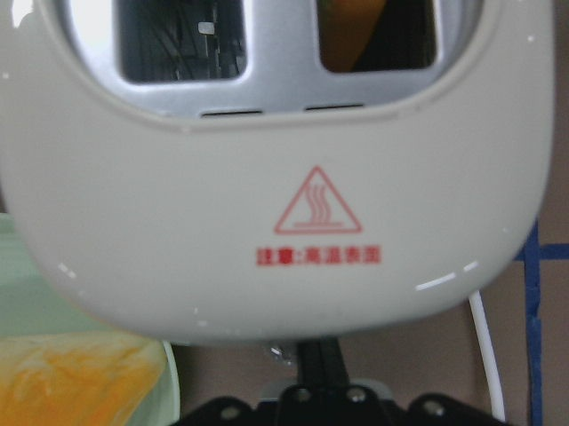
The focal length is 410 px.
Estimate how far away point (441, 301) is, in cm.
9.0
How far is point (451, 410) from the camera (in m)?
0.104
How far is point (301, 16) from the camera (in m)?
0.089
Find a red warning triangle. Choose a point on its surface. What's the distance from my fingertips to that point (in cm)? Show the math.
Where the fingertips would meet: pixel (317, 364), depth ~ 16.0 cm
Red warning triangle: pixel (316, 210), depth ~ 8.4 cm
Forward = object depth - fingertip depth = 8.4 - 16.0 = -7.6 cm
Right of the fingertips ~ -0.5 cm
Down from the fingertips ~ -6.0 cm
Total distance = sqrt(forward**2 + right**2 + down**2) = sqrt((-7.6)**2 + (-0.5)**2 + (-6.0)**2) = 9.7 cm
